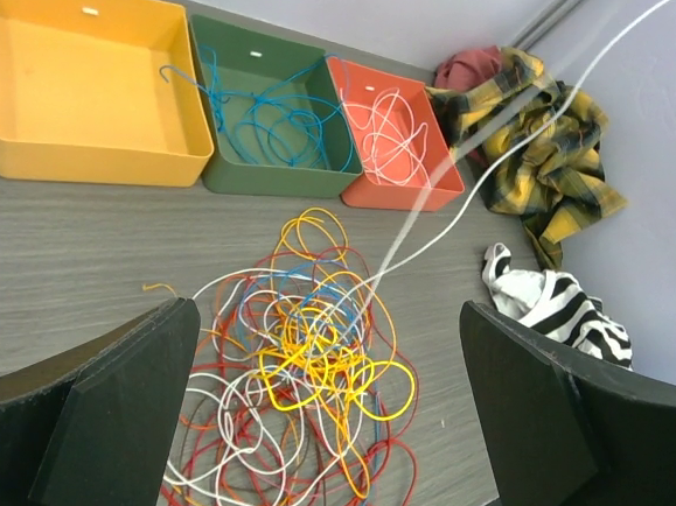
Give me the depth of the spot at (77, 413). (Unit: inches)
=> Roughly 3.2 in
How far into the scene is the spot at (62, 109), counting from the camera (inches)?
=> Roughly 17.5 in
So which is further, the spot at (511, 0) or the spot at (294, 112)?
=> The spot at (511, 0)
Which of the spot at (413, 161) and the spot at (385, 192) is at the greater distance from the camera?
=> The spot at (413, 161)
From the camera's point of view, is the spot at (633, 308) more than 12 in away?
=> Yes
